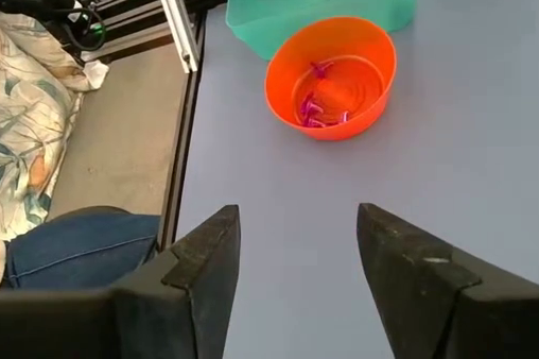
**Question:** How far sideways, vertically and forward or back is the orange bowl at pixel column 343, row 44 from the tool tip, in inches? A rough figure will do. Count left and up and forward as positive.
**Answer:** (-3, 2, 10)

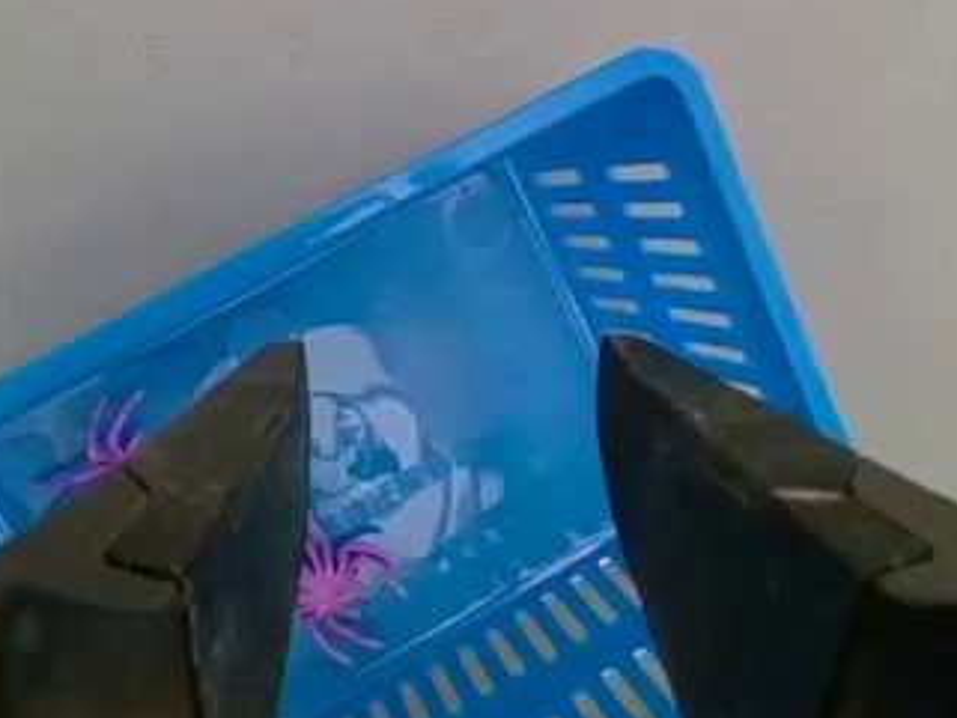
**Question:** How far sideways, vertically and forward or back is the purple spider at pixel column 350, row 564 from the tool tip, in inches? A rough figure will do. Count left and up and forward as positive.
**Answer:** (0, -3, 3)

